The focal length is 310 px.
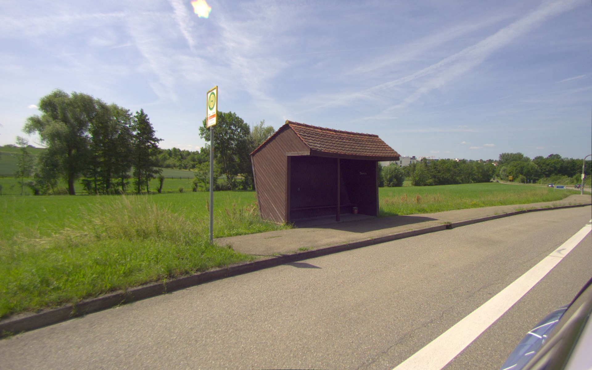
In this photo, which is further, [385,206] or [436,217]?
[385,206]

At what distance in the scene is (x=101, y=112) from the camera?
5806cm

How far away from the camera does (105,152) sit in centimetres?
6044

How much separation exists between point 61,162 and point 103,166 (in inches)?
266

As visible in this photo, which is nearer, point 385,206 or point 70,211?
point 385,206

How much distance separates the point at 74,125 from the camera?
57.4m

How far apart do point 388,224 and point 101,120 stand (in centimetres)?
6477

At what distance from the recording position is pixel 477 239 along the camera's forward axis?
8104 mm

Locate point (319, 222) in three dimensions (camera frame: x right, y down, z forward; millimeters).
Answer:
(918, 1307, 10251)

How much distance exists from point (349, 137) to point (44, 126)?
204 feet

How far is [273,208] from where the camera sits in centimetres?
973

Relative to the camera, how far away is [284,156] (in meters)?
9.32

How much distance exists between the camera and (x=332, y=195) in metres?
12.6

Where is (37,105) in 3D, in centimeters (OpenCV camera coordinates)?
(-4793, -1376, 5770)

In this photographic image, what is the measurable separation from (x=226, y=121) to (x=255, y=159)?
6627cm

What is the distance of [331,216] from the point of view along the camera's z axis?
1174cm

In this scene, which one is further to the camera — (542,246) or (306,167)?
(306,167)

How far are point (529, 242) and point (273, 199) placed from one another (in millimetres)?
6963

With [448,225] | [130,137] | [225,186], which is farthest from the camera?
[225,186]

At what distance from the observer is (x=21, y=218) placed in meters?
16.4

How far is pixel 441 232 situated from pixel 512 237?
1.77 metres

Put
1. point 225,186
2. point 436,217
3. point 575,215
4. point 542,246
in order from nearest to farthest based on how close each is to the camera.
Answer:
1. point 542,246
2. point 436,217
3. point 575,215
4. point 225,186

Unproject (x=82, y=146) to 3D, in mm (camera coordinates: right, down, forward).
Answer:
(-39812, -6411, 58056)
